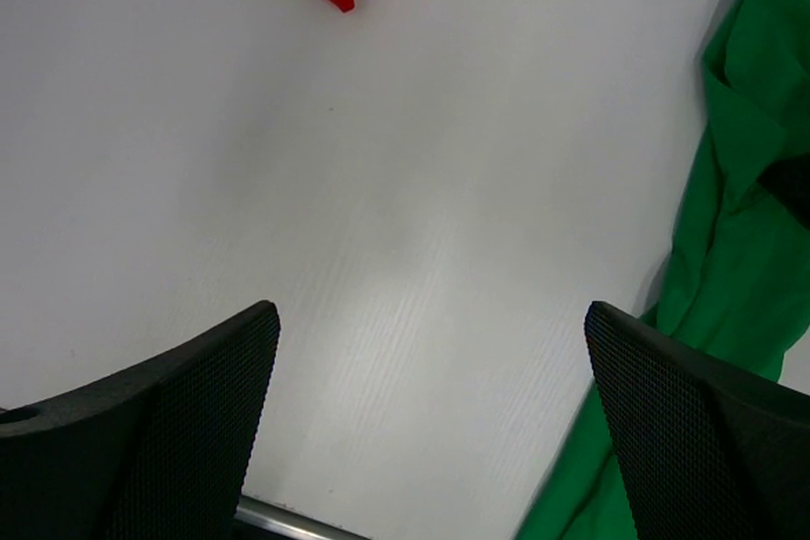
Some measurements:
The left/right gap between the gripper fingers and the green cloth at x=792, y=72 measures 27.5 cm to the right.
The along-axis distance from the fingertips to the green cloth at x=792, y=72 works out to 28.6 cm.
